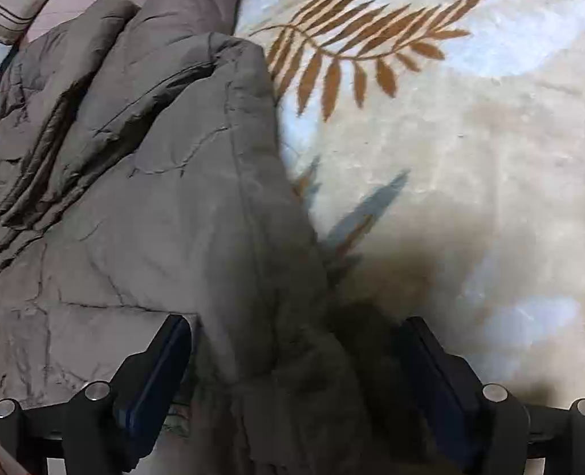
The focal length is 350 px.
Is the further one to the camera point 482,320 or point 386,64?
point 386,64

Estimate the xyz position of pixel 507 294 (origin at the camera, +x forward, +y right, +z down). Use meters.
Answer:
(0.101, 0.072, 0.020)

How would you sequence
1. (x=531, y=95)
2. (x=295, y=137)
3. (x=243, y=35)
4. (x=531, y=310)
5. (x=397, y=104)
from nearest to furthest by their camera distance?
(x=531, y=310), (x=531, y=95), (x=397, y=104), (x=295, y=137), (x=243, y=35)

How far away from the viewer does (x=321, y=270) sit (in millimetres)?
131

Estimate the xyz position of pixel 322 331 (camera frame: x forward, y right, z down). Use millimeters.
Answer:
(114, 10, 32)

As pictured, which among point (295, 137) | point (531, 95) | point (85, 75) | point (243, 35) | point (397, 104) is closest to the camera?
point (531, 95)

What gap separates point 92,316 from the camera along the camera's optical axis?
0.170 metres

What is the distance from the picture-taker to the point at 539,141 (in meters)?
0.111

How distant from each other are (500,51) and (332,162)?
0.346 ft

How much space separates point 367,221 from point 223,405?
0.090 m

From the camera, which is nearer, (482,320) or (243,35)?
(482,320)

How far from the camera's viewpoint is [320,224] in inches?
6.13

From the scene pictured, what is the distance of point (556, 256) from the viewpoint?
95 millimetres

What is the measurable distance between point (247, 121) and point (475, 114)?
0.349 ft

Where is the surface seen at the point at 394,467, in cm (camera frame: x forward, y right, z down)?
(10.2, 3.6, 8.2)

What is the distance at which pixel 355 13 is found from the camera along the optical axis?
0.671 feet

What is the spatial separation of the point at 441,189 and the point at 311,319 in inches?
2.78

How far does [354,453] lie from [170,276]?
0.100m

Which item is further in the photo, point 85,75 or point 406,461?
point 85,75

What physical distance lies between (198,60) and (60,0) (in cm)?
57.8

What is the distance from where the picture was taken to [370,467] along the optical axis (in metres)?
0.097

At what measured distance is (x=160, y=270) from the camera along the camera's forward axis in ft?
0.484

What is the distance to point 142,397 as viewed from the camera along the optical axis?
7.2cm
